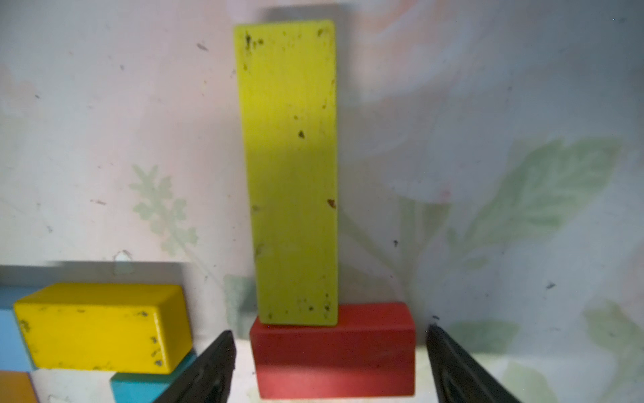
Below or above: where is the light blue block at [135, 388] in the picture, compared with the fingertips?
below

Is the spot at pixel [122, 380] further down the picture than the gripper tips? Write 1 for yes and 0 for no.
1

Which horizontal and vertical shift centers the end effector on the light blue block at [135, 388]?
7.8 centimetres to the left, 1.6 centimetres down

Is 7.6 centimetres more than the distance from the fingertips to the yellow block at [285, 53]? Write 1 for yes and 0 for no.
0

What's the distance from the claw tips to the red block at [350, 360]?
1.6 centimetres

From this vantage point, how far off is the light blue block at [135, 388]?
9.3 centimetres

